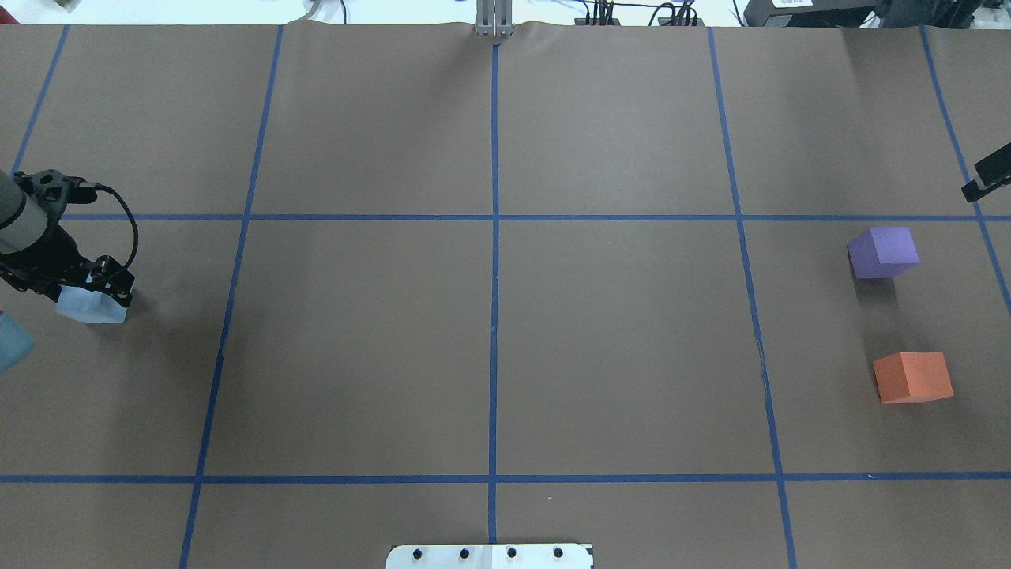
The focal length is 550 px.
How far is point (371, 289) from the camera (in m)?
0.856
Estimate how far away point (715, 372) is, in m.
0.818
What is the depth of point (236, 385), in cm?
79.7
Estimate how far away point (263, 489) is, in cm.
75.0
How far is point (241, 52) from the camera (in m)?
1.018
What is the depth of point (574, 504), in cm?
75.0
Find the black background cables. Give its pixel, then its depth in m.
(603, 9), 1.131 m
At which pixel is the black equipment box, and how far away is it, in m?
(938, 13), 1.149 m
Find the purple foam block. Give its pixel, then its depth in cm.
(882, 252), 81.8 cm
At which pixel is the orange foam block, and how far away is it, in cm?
(901, 378), 76.4 cm
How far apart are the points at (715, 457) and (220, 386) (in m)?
0.712
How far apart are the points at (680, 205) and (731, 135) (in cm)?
17.8
